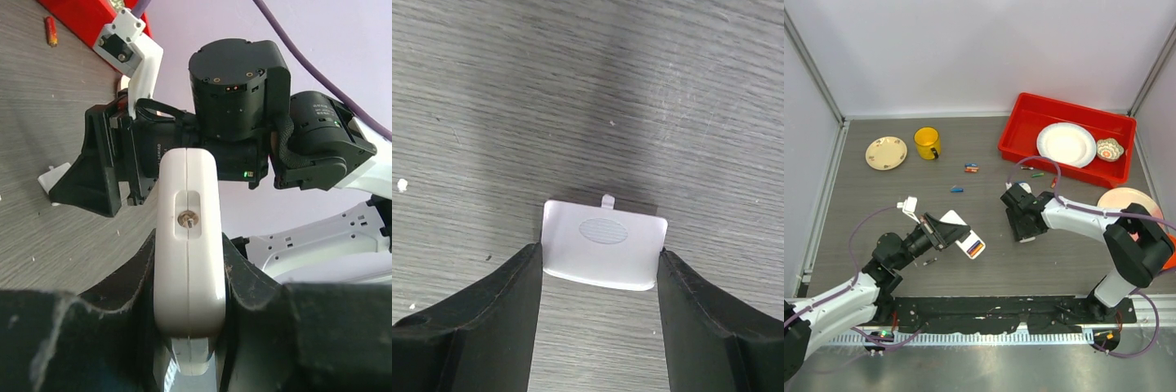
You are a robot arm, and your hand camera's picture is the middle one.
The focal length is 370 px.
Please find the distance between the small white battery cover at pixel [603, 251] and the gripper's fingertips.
1 cm
